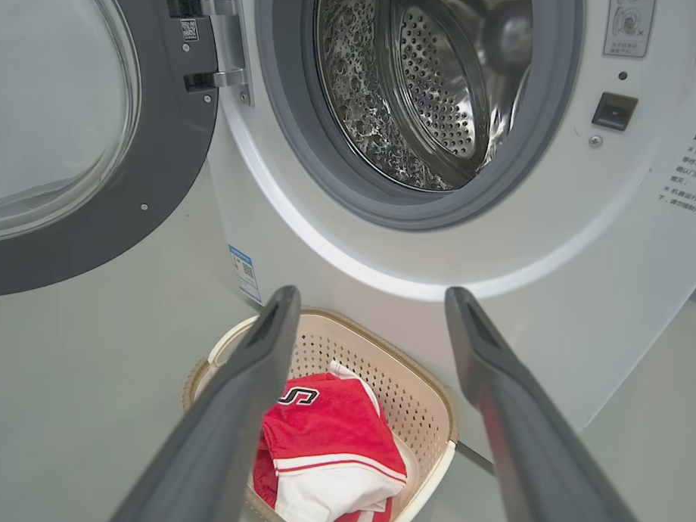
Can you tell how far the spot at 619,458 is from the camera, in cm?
around 50.6cm
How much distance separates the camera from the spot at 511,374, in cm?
around 7.8cm
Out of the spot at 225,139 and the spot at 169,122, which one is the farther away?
the spot at 225,139
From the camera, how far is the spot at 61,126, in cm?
around 36.7cm
